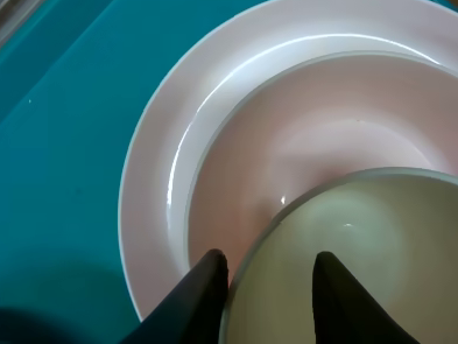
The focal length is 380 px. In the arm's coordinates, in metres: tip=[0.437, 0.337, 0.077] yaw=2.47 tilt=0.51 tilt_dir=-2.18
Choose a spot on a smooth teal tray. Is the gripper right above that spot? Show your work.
Smooth teal tray: pixel (8, 244)
Going straight down, the gripper lands at: (272, 233)
Gap right in the picture: about -0.125 m
Gap up in the picture: about -0.013 m
Picture right, in the arm's axes = (cos(yaw), sin(yaw)) = (cos(2.47), sin(2.47)) = (-0.783, 0.622)
Picture up, in the arm's axes = (-sin(yaw), cos(yaw)) = (-0.622, -0.783)
Move = gap right * picture right + gap up * picture up = -0.125 * (-0.783, 0.622) + (-0.013) * (-0.622, -0.783) = (0.106, -0.068) m
Goal = tip + move = (0.437, 0.337) + (0.106, -0.068) = (0.543, 0.269) m
Length of the move = sqrt(0.106^2 + (-0.068)^2) = 0.126 m
Lined up (within 0.02 m)? 0.126 >= 0.02, so no
